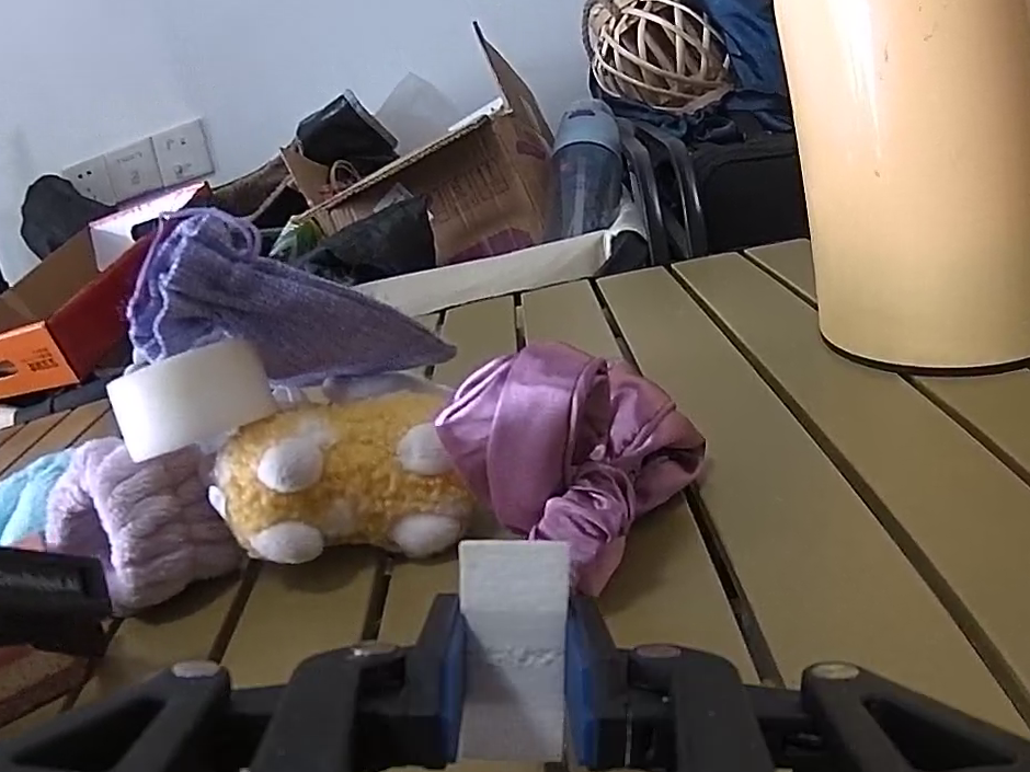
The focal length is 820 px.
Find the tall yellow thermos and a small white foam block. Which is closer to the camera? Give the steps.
Tall yellow thermos: pixel (929, 71), depth ≈ 28.5 cm
Small white foam block: pixel (515, 608), depth ≈ 13.2 cm
Compare the depths: 13.2 < 28.5
Answer: small white foam block
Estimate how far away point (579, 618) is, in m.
0.13
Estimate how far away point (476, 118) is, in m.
0.72
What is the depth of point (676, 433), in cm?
28.8
